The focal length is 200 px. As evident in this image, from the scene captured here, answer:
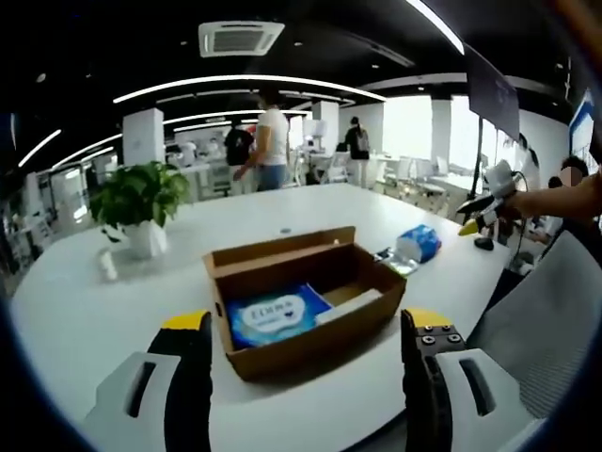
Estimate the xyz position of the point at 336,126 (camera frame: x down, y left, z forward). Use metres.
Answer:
(-3.565, -1.038, 6.596)

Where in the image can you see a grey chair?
(546,320)

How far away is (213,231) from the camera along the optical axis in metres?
0.67

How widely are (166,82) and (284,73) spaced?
2.88 m

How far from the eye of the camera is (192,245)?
57.5 cm

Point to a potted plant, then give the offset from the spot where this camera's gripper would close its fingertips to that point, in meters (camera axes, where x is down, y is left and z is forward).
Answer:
[139,207], offset (-0.098, 0.462, 0.279)

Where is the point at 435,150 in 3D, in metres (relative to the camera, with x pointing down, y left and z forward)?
(-1.925, -3.293, 4.131)

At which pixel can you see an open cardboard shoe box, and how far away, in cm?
(305,302), 33.3 cm

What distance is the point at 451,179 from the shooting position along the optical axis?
7.271ft

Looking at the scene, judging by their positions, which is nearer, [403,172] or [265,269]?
[265,269]

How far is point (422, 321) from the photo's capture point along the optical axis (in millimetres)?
79

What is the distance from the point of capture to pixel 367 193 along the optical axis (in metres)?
1.15

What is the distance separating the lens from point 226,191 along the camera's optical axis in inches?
121.15

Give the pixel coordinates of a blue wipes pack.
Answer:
(273, 314)

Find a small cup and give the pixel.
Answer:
(105,266)

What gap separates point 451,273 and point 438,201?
341.2 centimetres

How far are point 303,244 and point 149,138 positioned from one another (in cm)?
560.5

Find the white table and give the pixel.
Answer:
(85,311)

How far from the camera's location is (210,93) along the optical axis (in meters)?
4.02

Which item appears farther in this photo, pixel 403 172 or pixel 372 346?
pixel 403 172

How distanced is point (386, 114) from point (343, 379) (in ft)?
21.67

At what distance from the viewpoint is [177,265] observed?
0.47 meters
